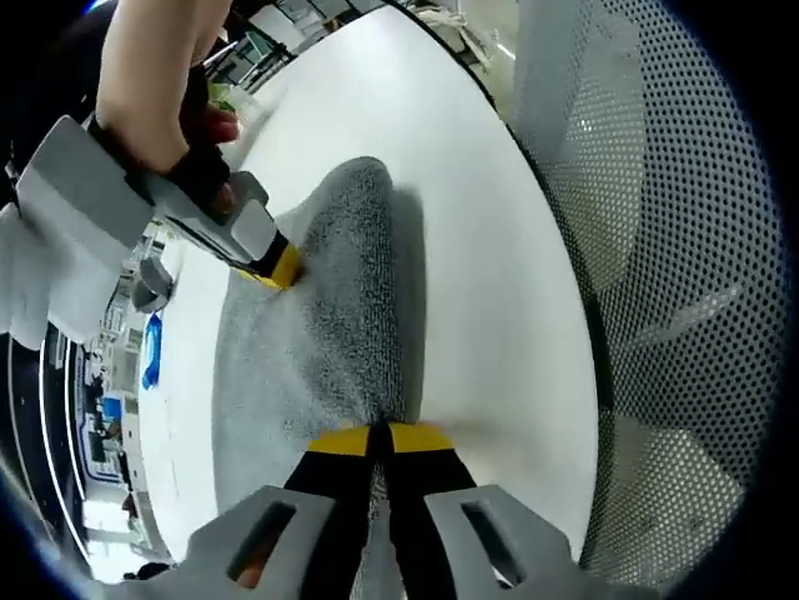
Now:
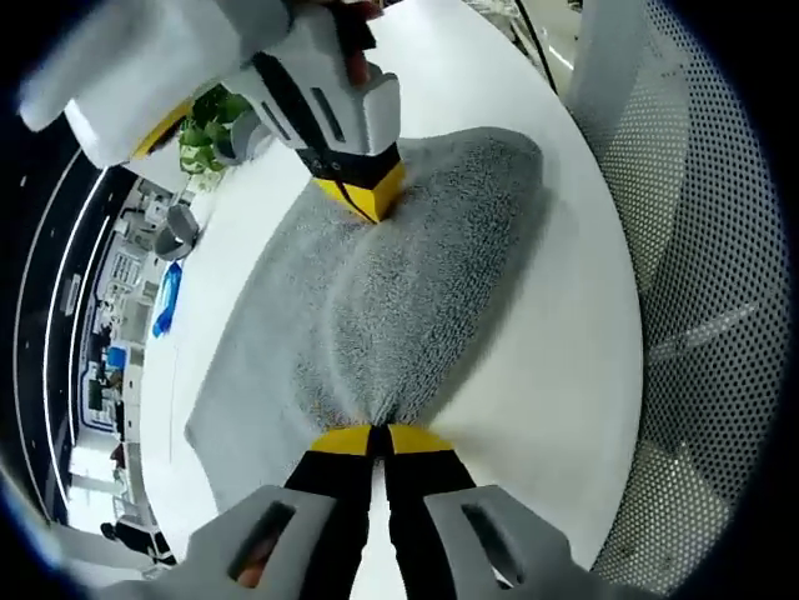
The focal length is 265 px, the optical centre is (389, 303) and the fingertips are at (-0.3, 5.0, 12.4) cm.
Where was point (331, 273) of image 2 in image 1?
[274, 338]
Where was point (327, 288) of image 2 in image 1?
[276, 350]
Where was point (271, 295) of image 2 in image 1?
[236, 376]
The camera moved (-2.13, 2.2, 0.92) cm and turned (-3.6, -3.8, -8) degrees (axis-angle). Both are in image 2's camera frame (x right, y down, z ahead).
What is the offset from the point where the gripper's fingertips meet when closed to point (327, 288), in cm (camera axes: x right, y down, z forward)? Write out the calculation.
In image 1: (276, 350)
Lens distortion: too large to triangulate
Depth: about 16.1 cm
Right of the camera: about -3.9 cm
Down from the camera: about -1.0 cm
Offset = (right, down, depth) - fingertips = (-3.9, -1.0, 16.1) - (-0.3, 5.0, 12.4) = (-3.6, -6.0, 3.7) cm
Between the fingers? no
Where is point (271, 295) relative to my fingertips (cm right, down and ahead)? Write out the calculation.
In image 1: (236, 376)
Lens distortion: too large to triangulate
Depth: about 19.1 cm
Right of the camera: about -9.2 cm
Down from the camera: about -0.6 cm
Offset = (right, down, depth) - fingertips = (-9.2, -0.6, 19.1) - (-0.3, 5.0, 12.4) = (-8.9, -5.6, 6.7) cm
Between the fingers? no
